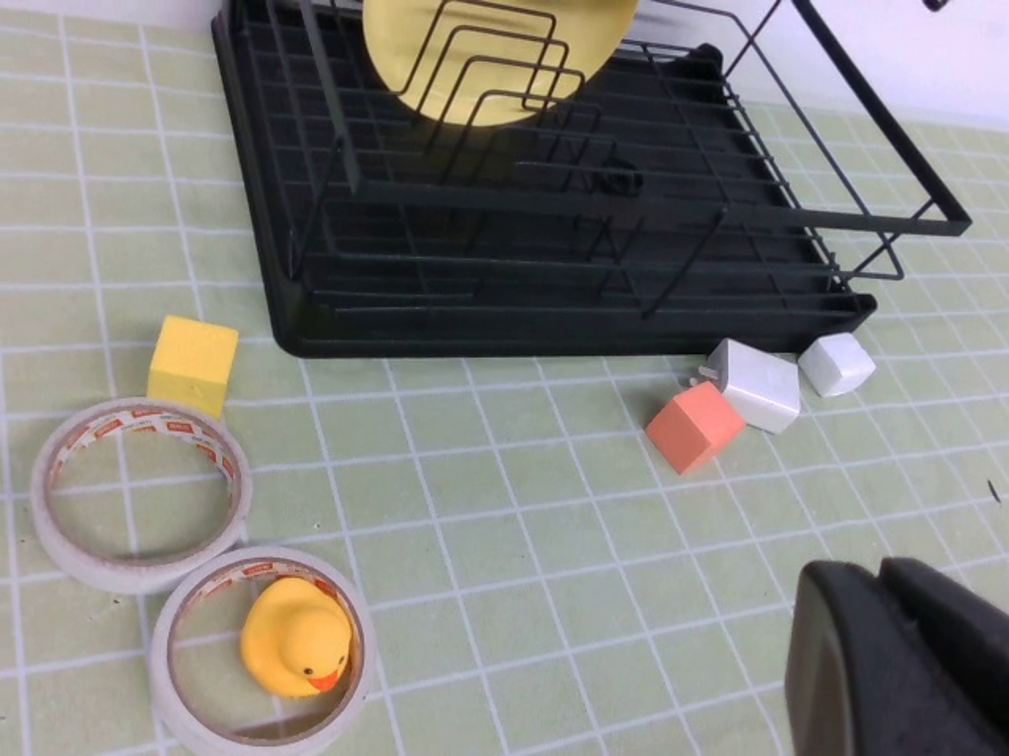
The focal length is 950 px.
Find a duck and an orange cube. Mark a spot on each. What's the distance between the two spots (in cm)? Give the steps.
Duck: pixel (295, 630), depth ≈ 39.9 cm
Orange cube: pixel (696, 426), depth ≈ 55.5 cm
Gap in the image plane ≈ 21.5 cm
Depth gap = 55.5 − 39.9 = 15.6 cm
Total distance = √(gap in the image plane² + depth gap²) = √(21.5² + 15.6²) = 26.6 cm
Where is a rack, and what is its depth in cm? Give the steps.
Position in the image: (562, 243)
Opposite edges: (245, 177), (937, 177)
Size in the image = 937 − 245 = 692 px
True size ≈ 44.9 cm
Distance = focal length × true size ÷ size in the image = 950 × 44.9 ÷ 692 = 61.6 cm
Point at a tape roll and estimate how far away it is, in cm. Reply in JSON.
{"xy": [123, 416], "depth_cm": 45.4}
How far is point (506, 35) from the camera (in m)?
0.631
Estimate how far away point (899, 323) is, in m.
0.762
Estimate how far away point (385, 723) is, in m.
0.424
